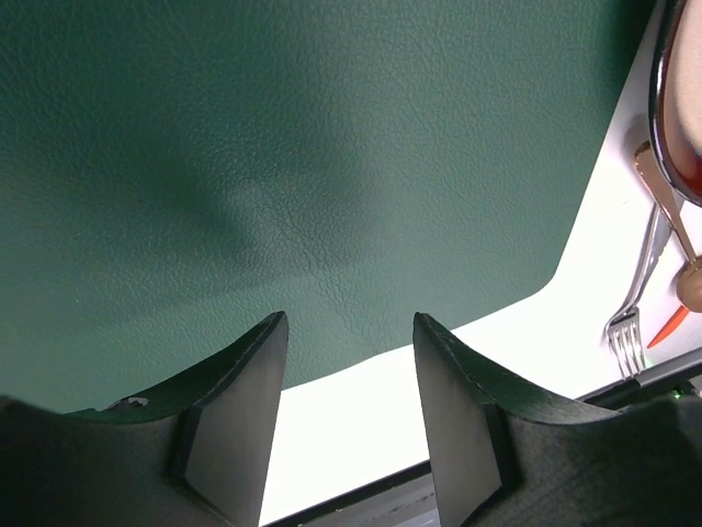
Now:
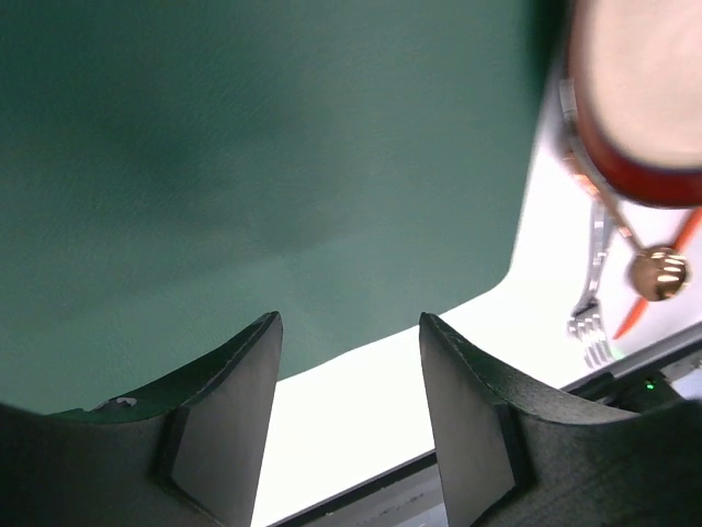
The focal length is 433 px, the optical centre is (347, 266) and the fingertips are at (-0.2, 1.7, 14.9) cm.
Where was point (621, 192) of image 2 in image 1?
[689, 194]
